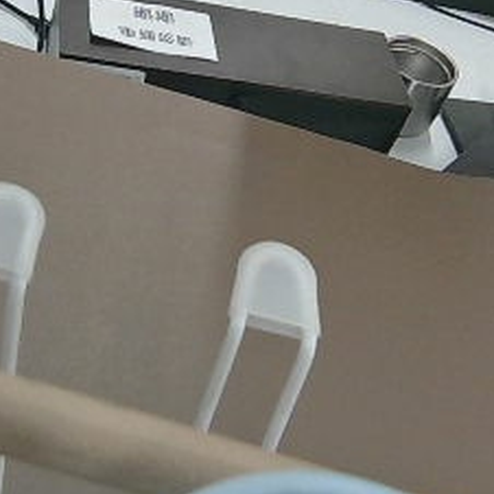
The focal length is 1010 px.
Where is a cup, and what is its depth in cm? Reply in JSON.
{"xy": [427, 71], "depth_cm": 73.6}
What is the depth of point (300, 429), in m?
0.394
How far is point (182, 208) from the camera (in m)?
0.467
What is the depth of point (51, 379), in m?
0.380
